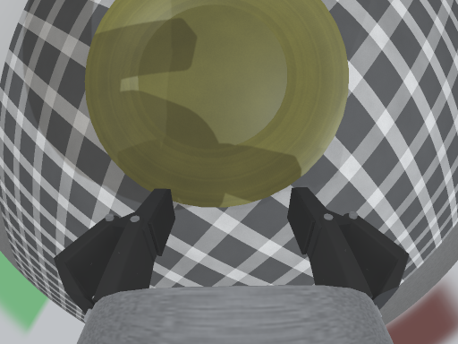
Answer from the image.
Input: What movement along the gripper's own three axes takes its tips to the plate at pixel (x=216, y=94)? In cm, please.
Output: left 0.9 / up 6.5 / forward 2.5
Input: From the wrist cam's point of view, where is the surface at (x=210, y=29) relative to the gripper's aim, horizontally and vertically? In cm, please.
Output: left 1.3 / up 11.0
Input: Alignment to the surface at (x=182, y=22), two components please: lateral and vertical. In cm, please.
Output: left 3.2 / up 11.7
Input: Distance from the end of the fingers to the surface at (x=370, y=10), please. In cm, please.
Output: 18.7
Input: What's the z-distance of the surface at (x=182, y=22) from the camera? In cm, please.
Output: 10.0
